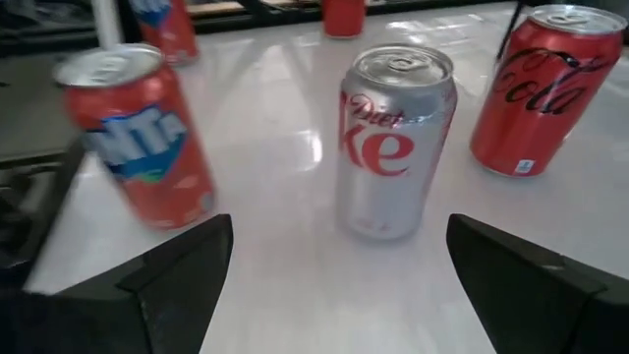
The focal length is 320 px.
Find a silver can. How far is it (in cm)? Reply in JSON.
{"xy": [398, 88], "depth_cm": 16.1}
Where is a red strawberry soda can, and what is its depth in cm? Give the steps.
Location: (162, 16)
Edges: (144, 36), (190, 21)
Size in pixels = √((190 − 144)² + (36 − 21)²) = 48 px
Actual size ≈ 6.6 cm
Distance from the camera = focal length × actual size / size in pixels = 320 × 6.6 / 48 = 44.0 cm
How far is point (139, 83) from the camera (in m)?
0.173
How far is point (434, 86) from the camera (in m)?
0.162
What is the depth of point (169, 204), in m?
0.221
